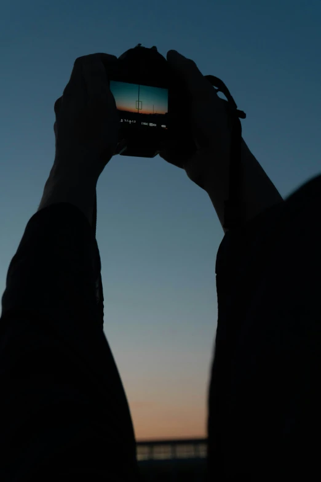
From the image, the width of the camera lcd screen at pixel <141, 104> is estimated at 0.068 metres.
